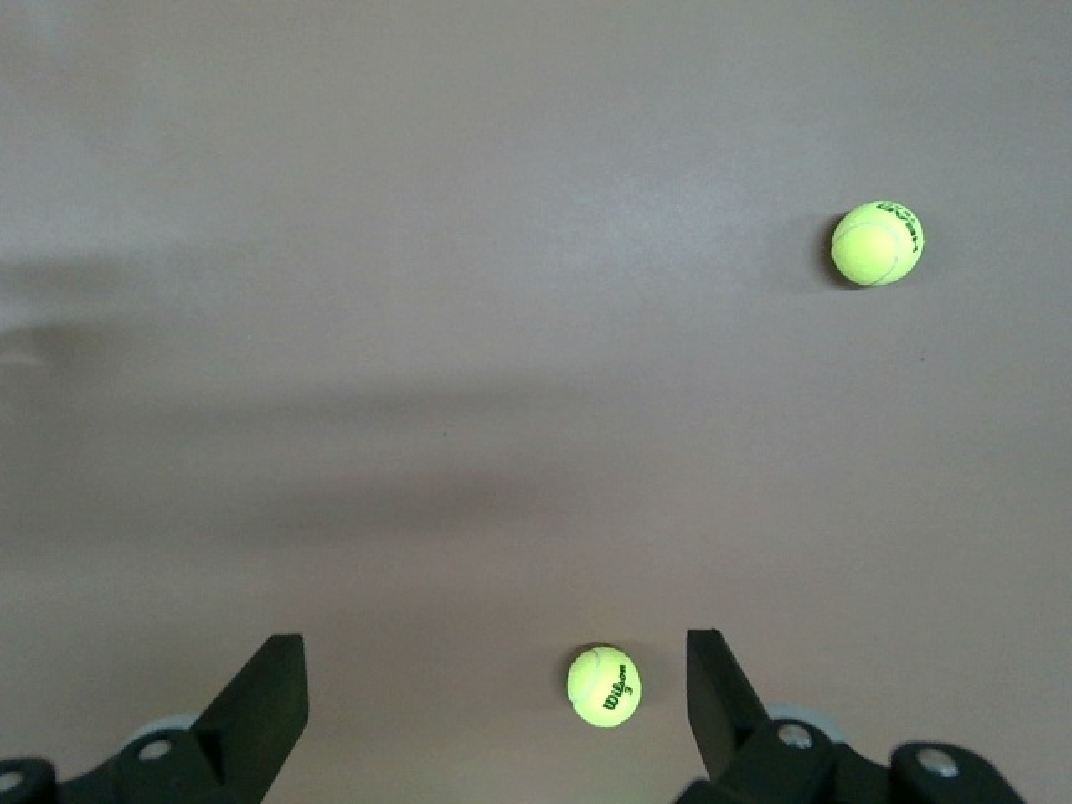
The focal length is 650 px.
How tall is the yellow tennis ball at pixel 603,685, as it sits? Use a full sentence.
As it sits, the yellow tennis ball at pixel 603,685 is 65mm tall.
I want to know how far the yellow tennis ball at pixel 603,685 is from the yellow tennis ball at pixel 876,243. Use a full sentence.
Measured in 3D, the distance from the yellow tennis ball at pixel 603,685 to the yellow tennis ball at pixel 876,243 is 431mm.
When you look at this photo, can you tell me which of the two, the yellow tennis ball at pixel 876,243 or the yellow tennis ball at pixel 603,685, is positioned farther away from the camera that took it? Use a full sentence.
Between the yellow tennis ball at pixel 876,243 and the yellow tennis ball at pixel 603,685, the greater distance from the camera belongs to the yellow tennis ball at pixel 603,685.
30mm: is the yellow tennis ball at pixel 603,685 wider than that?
yes
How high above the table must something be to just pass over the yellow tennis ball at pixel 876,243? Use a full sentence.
The top of the yellow tennis ball at pixel 876,243 is 52mm above the table.
